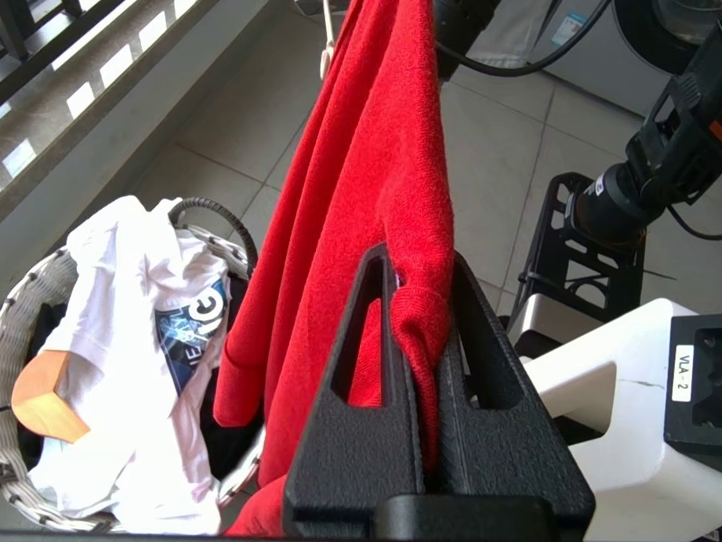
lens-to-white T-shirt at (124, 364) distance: 24 inches.
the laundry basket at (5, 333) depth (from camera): 24 inches.
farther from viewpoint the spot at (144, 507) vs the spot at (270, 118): The spot at (270, 118).
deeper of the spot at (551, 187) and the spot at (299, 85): The spot at (299, 85).
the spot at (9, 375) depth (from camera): 24 inches.
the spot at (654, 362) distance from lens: 14 inches.
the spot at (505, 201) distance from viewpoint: 51 inches.
